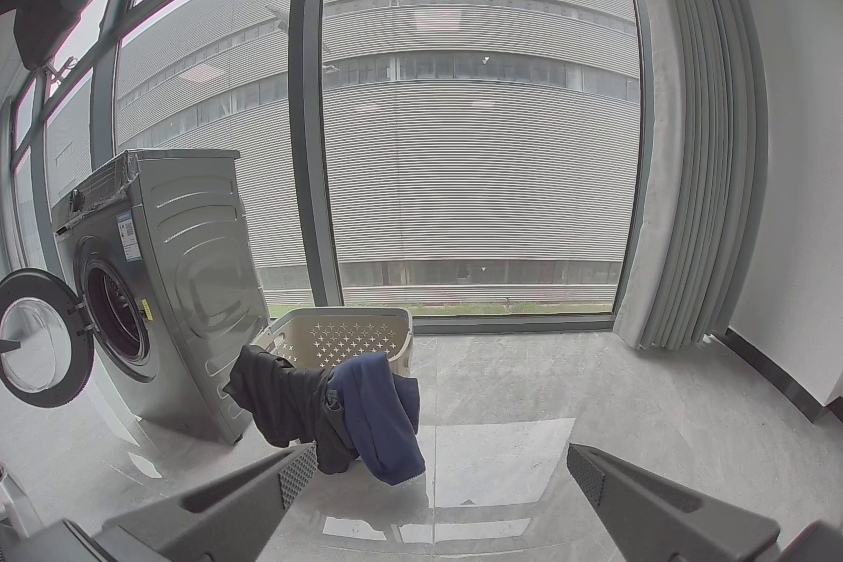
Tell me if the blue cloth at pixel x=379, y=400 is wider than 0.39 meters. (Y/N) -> N
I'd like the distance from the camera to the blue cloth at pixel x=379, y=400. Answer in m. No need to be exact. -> 0.51 meters
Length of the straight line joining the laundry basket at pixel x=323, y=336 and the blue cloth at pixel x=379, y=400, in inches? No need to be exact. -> 14 inches
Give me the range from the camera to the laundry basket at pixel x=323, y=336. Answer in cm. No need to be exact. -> 78 centimeters
